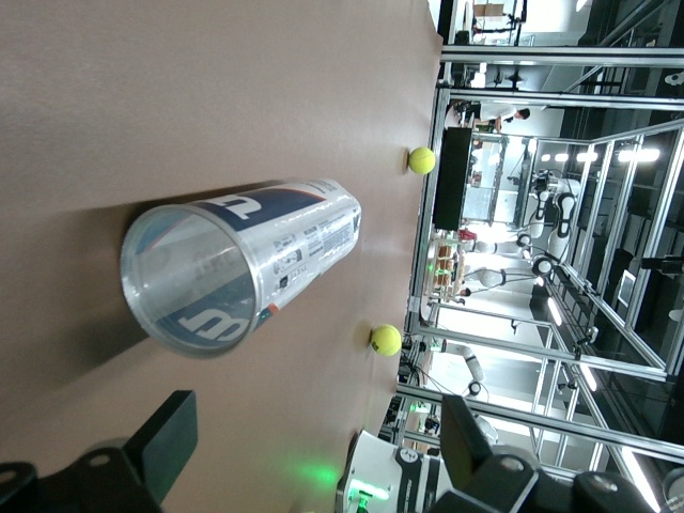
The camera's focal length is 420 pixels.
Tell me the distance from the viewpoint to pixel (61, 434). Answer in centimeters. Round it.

18 cm.

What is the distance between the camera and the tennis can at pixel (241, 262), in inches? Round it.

8 in.

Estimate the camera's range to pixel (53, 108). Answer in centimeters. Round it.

16 cm.

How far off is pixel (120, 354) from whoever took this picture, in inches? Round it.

8 in.

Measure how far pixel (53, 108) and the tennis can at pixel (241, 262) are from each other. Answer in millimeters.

98 mm.

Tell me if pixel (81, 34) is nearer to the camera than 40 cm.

Yep.

